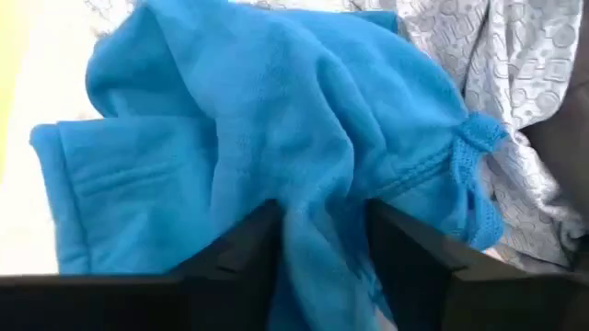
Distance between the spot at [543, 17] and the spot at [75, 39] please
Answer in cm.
27.5 cm.
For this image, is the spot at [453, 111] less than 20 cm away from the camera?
Yes.
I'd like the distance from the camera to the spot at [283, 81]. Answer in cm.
10.1 cm.
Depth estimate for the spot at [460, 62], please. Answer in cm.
14.2 cm.
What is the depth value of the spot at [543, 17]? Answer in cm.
12.7 cm.
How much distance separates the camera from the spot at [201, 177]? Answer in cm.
11.6 cm.
